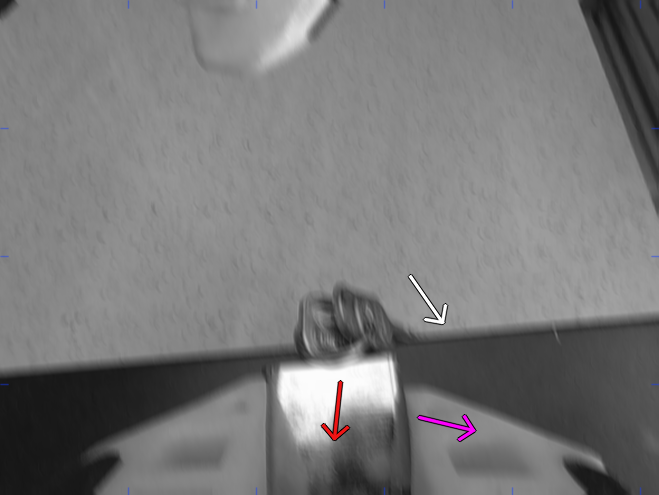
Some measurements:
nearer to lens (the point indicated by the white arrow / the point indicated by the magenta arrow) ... The point indicated by the magenta arrow.
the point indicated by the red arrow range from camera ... 3.3 inches.
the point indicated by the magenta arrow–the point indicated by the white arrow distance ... 9.6 inches.
